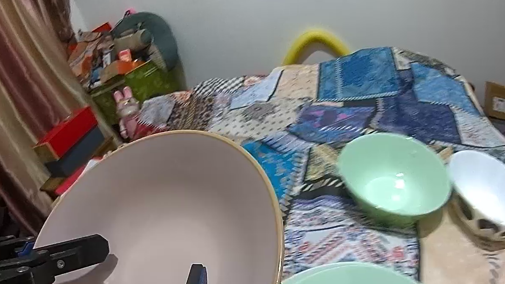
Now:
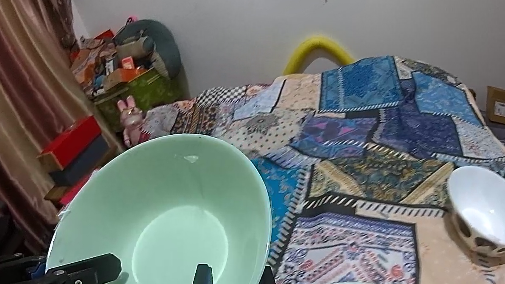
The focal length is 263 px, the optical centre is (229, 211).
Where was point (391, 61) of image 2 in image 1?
[389, 52]
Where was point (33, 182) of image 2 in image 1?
[28, 173]
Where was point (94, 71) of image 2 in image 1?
[91, 64]
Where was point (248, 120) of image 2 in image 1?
[245, 109]
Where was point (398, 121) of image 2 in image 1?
[396, 109]
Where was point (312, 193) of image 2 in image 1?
[309, 176]
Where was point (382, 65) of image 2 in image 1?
[380, 56]
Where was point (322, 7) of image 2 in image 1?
[320, 1]
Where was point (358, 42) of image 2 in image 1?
[356, 35]
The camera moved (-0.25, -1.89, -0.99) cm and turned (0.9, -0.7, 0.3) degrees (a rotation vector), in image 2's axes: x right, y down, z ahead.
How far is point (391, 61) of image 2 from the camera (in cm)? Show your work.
In image 1: (389, 52)
Lens distortion: too large to triangulate
Depth ≈ 57.7 cm
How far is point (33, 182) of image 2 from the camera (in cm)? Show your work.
In image 1: (28, 173)
Lens distortion: too large to triangulate
Depth ≈ 125.0 cm
